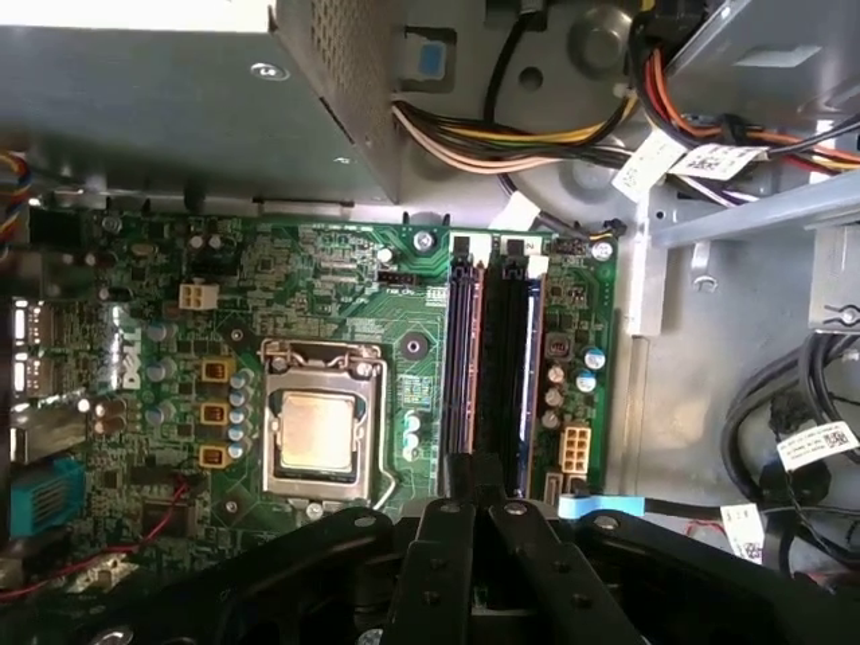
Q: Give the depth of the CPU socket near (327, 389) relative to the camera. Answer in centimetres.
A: about 21.9 cm
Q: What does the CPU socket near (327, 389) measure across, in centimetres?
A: about 4.9 cm
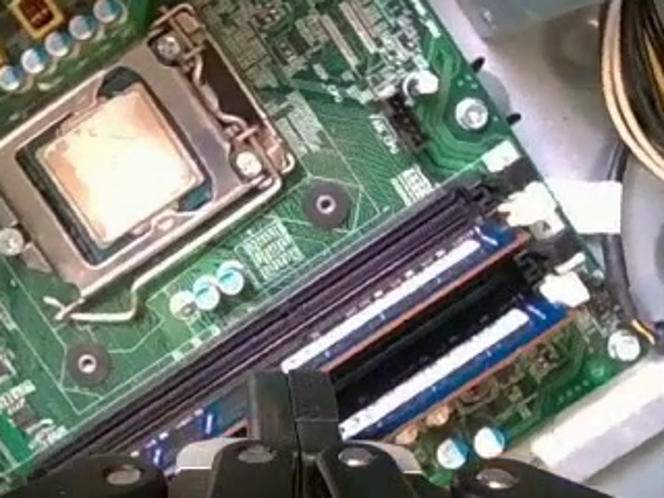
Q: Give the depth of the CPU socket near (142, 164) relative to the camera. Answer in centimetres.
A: about 20.7 cm
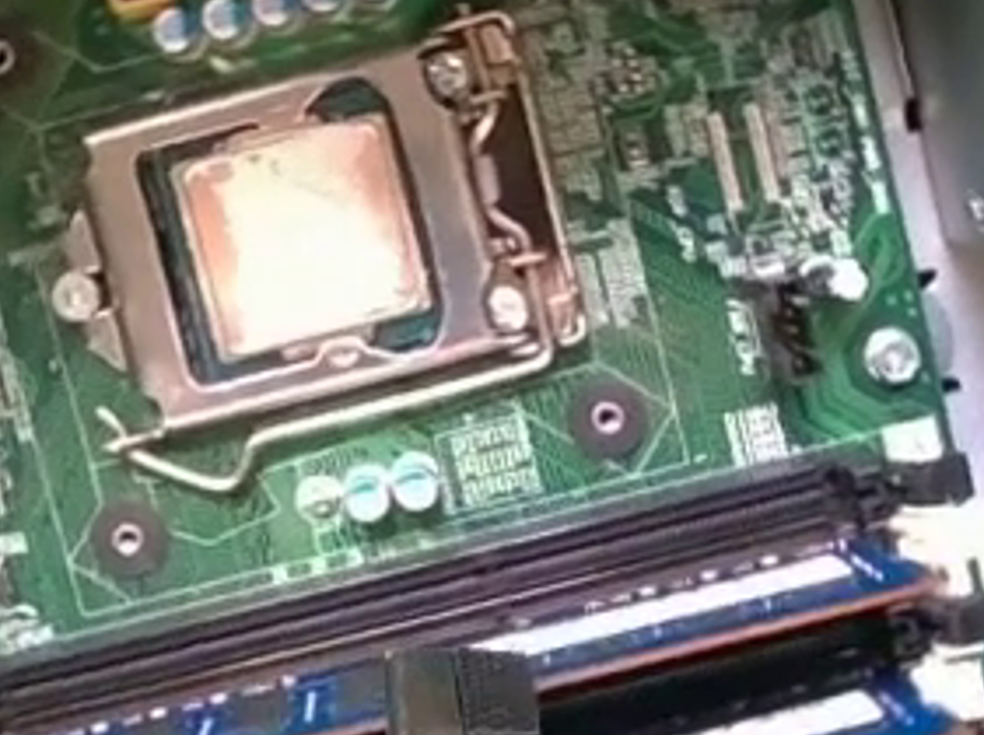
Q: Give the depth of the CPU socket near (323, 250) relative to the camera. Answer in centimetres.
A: about 20.3 cm
